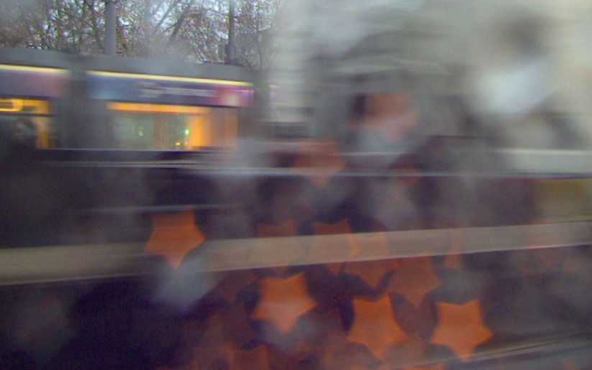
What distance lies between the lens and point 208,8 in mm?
3537

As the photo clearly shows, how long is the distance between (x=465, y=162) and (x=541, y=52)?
14.6 inches

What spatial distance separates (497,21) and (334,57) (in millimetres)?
803

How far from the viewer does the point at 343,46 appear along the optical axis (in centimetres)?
240

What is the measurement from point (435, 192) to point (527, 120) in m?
0.56

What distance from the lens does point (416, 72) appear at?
6.79ft

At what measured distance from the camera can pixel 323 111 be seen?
238cm

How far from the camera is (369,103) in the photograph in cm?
236

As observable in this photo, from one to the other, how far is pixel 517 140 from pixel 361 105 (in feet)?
2.53

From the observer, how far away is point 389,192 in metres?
2.12

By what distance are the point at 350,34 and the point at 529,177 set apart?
97 cm

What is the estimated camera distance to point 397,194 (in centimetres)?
201

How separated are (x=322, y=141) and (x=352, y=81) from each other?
8.9 inches

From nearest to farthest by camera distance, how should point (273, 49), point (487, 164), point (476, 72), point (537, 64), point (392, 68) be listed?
point (537, 64) → point (487, 164) → point (476, 72) → point (392, 68) → point (273, 49)

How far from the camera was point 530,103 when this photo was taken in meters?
1.58

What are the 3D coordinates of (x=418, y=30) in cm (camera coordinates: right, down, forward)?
(37, -44, 205)

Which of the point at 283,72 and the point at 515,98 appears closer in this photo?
the point at 515,98

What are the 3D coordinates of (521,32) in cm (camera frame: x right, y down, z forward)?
(59, -38, 178)

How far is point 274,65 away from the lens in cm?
290

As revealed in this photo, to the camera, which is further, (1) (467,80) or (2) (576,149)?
(1) (467,80)

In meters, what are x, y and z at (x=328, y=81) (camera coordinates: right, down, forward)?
(0.11, -0.33, 2.34)

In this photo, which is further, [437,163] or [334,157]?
[334,157]

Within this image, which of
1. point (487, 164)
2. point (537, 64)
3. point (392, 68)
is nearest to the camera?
point (537, 64)
